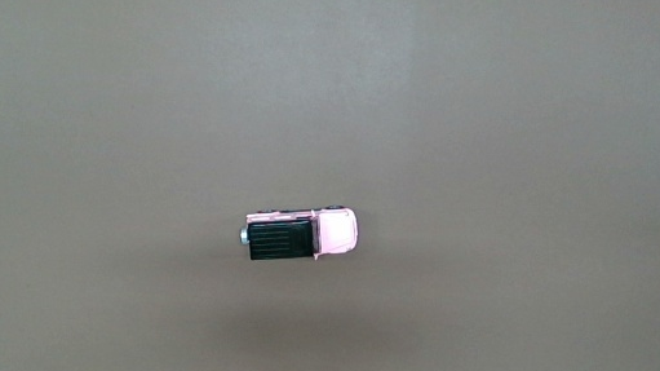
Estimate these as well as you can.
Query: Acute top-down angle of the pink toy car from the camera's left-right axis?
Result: 2 deg
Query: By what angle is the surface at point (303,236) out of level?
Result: 8 deg
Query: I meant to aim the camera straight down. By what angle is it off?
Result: 6 deg
